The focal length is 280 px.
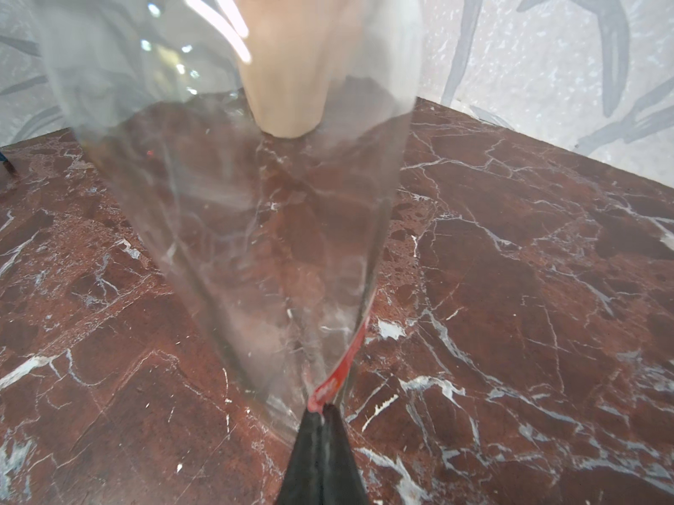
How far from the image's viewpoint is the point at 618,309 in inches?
9.59

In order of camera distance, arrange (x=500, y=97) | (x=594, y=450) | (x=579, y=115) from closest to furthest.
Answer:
(x=594, y=450) → (x=579, y=115) → (x=500, y=97)

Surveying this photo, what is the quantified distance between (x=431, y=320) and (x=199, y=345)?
0.18 meters

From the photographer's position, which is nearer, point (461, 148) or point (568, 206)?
point (568, 206)

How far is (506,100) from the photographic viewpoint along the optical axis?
445 millimetres

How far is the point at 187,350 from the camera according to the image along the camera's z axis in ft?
0.67

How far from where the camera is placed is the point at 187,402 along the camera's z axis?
0.18m

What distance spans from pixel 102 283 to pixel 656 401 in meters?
0.42

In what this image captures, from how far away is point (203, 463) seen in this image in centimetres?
16.3

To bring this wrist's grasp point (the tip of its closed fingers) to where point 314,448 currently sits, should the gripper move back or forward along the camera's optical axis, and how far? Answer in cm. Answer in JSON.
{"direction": "back", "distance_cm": 2.2}

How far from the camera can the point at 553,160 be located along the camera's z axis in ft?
1.27

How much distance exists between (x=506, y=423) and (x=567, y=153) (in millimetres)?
364

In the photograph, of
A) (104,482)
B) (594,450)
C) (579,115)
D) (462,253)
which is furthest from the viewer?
(579,115)

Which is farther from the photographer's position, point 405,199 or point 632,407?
point 405,199

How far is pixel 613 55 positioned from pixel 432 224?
0.29 metres

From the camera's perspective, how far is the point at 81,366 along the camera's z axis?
7.65 inches

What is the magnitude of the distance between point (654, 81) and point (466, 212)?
0.26 meters

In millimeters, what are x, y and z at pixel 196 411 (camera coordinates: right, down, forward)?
(-92, 97, 180)

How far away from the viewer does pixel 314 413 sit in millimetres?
86

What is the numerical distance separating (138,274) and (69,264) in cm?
7.2

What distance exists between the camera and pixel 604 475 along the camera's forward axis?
17.1cm

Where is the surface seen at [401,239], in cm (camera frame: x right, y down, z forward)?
(6.3, -1.2, 28.7)

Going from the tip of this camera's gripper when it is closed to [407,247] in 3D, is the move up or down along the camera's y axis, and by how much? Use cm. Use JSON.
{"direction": "up", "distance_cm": 5.5}

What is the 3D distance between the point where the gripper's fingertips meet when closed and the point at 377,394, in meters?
0.11

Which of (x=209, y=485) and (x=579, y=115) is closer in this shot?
(x=209, y=485)

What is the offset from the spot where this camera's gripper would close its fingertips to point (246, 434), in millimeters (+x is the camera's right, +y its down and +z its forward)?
(-51, 55, 79)

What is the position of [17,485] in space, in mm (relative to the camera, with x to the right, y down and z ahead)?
(-183, 125, 150)
